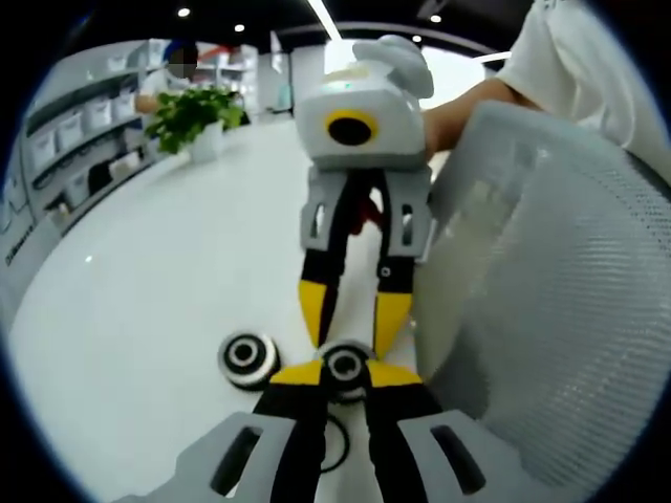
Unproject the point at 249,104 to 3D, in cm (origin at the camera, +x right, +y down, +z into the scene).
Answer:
(-169.1, -279.0, 312.1)

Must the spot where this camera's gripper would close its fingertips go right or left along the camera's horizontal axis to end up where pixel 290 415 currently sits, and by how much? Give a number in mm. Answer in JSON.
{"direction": "left", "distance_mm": 19}

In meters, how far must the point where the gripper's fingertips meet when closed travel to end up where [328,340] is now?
0.042

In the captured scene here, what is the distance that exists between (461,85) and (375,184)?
17.724 ft

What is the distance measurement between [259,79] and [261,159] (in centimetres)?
462.7

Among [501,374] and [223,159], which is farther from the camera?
[223,159]

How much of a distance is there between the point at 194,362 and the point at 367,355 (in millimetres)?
132

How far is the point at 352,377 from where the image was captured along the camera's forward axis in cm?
11.3

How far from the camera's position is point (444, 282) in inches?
7.59

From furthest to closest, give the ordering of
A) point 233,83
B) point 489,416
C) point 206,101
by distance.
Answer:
point 233,83 > point 206,101 > point 489,416

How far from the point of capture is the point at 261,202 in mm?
328

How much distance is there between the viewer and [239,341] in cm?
12.8

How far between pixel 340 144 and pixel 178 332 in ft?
0.640

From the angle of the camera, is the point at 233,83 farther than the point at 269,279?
Yes

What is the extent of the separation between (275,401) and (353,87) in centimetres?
13.2

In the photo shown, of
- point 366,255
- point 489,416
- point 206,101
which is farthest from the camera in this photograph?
point 206,101

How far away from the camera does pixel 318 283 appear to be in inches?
5.67

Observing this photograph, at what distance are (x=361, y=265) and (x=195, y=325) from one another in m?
0.165

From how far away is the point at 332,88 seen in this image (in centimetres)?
8.3

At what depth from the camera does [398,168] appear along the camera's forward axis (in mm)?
132

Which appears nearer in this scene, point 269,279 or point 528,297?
point 528,297

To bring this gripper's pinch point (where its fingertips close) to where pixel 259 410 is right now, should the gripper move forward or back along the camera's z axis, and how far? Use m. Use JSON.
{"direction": "back", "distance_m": 0.060}

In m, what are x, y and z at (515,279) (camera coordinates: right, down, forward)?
(0.126, 0.016, 0.126)

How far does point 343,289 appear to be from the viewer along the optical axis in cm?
19.3

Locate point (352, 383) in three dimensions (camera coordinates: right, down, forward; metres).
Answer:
(0.006, 0.071, 0.112)

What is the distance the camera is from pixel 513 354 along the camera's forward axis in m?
0.110

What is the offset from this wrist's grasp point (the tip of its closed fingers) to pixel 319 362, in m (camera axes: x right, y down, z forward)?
(-0.015, -0.004, -0.009)
